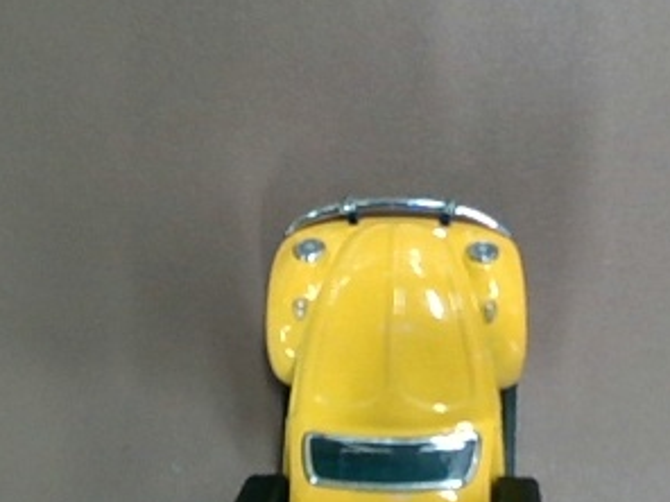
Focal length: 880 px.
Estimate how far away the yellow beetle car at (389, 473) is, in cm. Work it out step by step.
Physical size ≈ 3.6 cm
Edge pixels: (286, 473), (503, 473)
Apparent size = 503 - 286 = 217 px
Depth = focal length × physical size / apparent size = 880 × 3.6 / 217 = 14.6 cm
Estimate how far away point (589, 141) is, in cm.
17.1
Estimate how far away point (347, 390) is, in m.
0.141
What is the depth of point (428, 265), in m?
0.146
